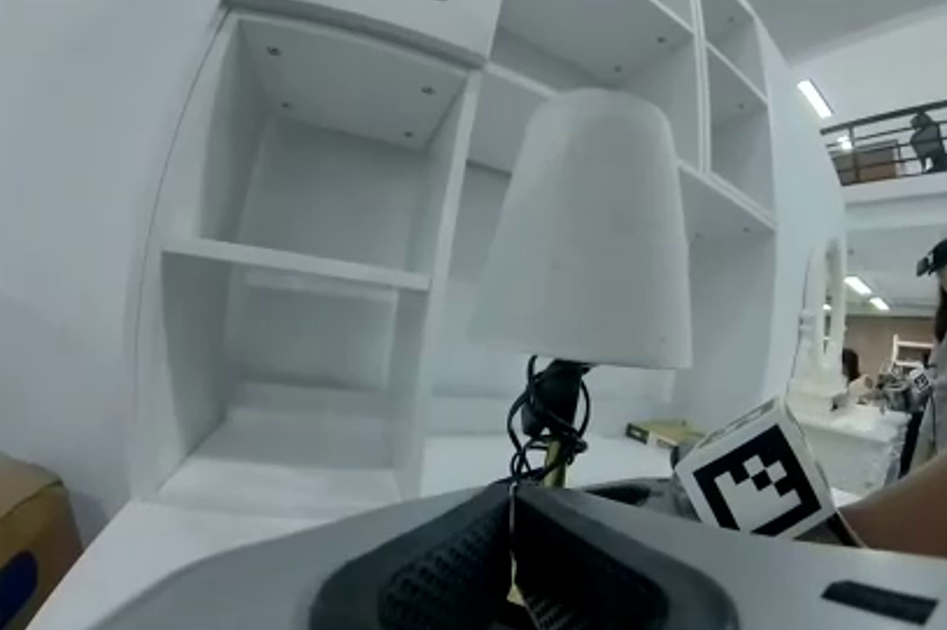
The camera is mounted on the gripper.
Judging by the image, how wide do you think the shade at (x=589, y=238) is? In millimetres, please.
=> 111 millimetres.
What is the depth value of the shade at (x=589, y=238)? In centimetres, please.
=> 17.6 centimetres.
